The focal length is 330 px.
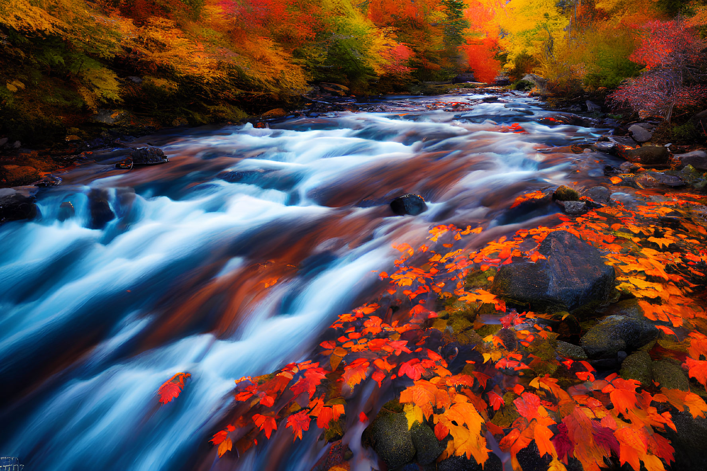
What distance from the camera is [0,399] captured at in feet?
10.3

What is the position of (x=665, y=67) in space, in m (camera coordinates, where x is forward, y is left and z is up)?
(7.37, -7.06, 3.80)

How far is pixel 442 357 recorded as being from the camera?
2.85 m

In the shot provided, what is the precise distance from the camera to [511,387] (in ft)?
8.17

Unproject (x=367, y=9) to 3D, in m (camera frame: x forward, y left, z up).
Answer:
(21.16, -0.93, 14.71)

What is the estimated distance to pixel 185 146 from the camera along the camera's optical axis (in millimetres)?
8984

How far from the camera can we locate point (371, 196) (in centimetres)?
656

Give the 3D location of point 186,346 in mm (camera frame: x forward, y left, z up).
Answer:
(3578, 1840, -1218)

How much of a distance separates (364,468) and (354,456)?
107 mm

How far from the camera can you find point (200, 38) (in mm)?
10195

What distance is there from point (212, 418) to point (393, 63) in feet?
66.3

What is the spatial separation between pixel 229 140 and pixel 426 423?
31.3 feet

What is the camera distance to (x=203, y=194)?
681 cm

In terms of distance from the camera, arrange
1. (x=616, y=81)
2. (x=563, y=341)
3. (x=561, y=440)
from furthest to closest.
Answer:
(x=616, y=81) → (x=563, y=341) → (x=561, y=440)

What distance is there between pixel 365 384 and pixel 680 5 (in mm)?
16249

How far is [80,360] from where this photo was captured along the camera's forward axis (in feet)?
11.4

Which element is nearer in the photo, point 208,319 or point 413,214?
point 208,319

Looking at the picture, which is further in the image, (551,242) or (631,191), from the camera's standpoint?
(631,191)

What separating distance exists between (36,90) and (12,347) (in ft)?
23.2

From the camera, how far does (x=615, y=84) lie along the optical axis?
436 inches

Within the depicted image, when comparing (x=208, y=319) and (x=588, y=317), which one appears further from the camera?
(x=208, y=319)

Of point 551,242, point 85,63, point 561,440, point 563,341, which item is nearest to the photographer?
point 561,440

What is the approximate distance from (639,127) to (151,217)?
36.1ft
